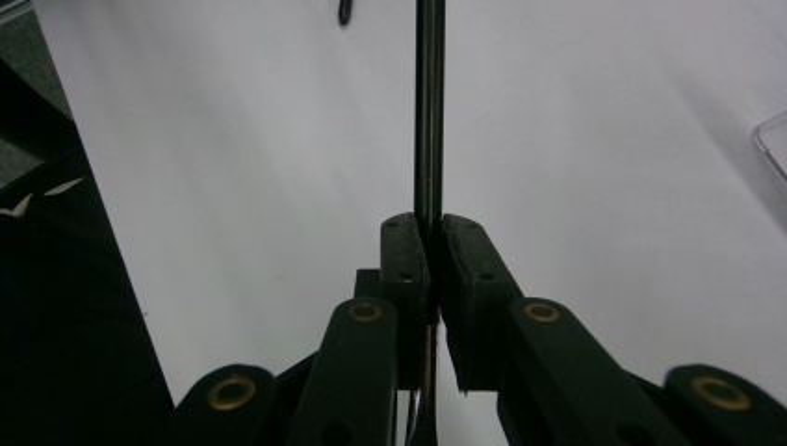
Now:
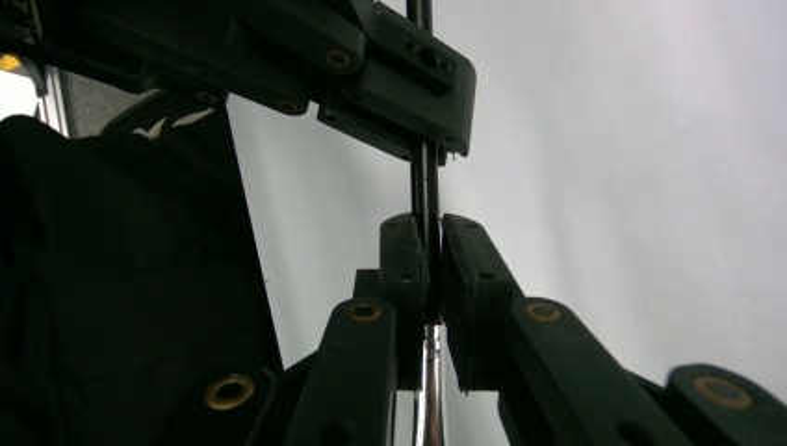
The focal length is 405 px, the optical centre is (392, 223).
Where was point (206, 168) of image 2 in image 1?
[81, 232]
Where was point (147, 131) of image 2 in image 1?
[12, 209]
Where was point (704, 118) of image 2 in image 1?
[491, 111]
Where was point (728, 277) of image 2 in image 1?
[534, 227]
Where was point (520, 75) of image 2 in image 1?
[351, 98]
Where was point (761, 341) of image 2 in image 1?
[567, 270]
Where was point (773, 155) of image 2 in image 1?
[542, 131]
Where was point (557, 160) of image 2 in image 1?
[391, 160]
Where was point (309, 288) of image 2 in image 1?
[189, 314]
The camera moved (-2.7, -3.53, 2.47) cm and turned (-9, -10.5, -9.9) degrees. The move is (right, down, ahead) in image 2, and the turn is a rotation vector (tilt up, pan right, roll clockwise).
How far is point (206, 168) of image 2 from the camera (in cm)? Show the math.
Match in image 1: (81, 232)
Lens distortion: small
With the camera's turn undone = (81, 232) rotated by (9, 10.5, 9.9) degrees = (189, 128)
Shift in y = 128 - 168 = -40 px
Pixels from centre = 128 - 223 = -95 px
Depth = (focal length * move down - pixels from centre * move ahead) / shift = (405 * (-3.53) - (-95) * 2.47) / (-40) = (-1429.65 - (-234.65)) / (-40) = -1195 / (-40) = 29.9 cm
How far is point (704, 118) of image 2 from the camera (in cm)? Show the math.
Match in image 1: (491, 111)
Lens distortion: small
With the camera's turn undone = (491, 111) rotated by (9, 10.5, 9.9) degrees = (609, 57)
Shift in x = 609 - 704 = -95 px
Pixels from centre = 609 - 392 = 217 px
Depth = (focal length * move right - pixels from centre * move ahead) / shift = (405 * (-2.7) - 217 * 2.47) / (-95) = (-1093.5 - 535.99) / (-95) = -1629.49 / (-95) = 17.2 cm
